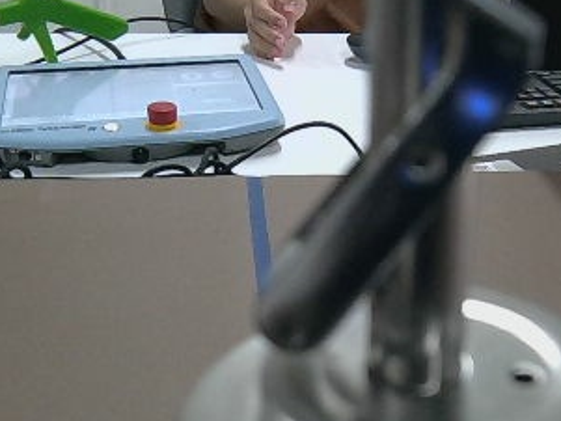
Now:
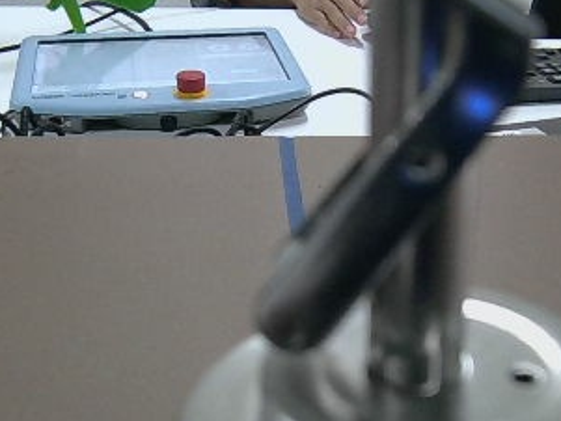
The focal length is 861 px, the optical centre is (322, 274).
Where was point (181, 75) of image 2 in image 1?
[152, 106]
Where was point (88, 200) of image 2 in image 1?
[51, 247]
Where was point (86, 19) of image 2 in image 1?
[58, 47]
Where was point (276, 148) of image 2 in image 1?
[244, 189]
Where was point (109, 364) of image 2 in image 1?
out of view
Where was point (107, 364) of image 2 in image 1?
out of view
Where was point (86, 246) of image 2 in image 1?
[48, 298]
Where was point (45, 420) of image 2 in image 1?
out of view
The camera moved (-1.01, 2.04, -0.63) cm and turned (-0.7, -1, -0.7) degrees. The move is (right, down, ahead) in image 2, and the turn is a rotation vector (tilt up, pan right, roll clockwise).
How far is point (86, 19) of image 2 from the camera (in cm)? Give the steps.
Match in image 1: (58, 47)
Lens distortion: small
Without the rotation = (58, 47) rotated by (0.7, 1, 0.7) degrees = (76, 34)
Shift in y = 34 − 19 = 15 px
Pixels from centre = 34 − 274 = -240 px
Depth = (focal length × move down − pixels from centre × move ahead) ÷ shift = (861 × 2.04 − (-240) × (-0.63)) ÷ 15 = (1756.44 − 151.2) ÷ 15 = 1605.24 ÷ 15 = 107.0 cm
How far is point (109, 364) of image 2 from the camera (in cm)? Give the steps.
Match in image 1: out of view, so can't triangulate
Depth ≈ 38.4 cm
